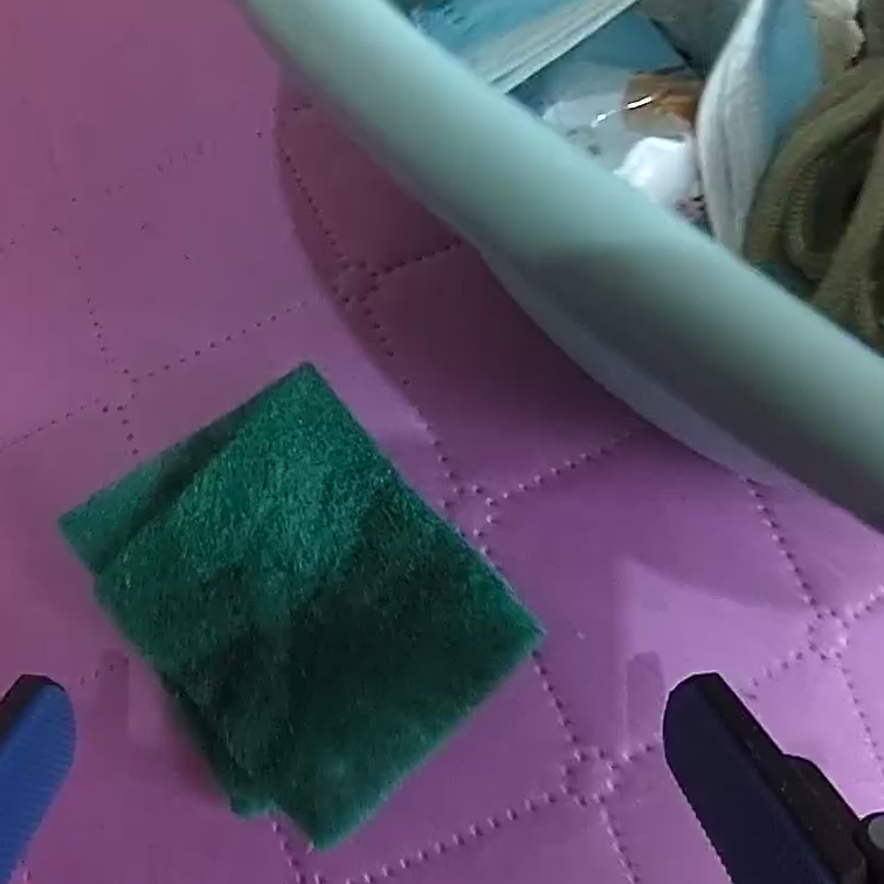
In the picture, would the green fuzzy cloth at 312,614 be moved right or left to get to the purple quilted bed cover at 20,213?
left
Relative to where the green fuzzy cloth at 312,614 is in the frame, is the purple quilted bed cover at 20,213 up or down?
up
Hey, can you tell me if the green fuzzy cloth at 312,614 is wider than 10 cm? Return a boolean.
false
